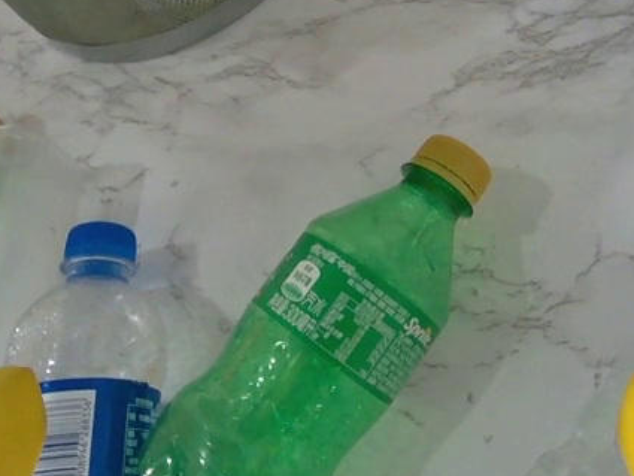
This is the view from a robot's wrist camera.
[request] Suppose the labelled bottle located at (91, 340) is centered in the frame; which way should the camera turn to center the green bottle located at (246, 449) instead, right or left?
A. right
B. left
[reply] A
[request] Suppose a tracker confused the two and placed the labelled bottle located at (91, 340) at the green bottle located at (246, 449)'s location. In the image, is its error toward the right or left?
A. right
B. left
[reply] A
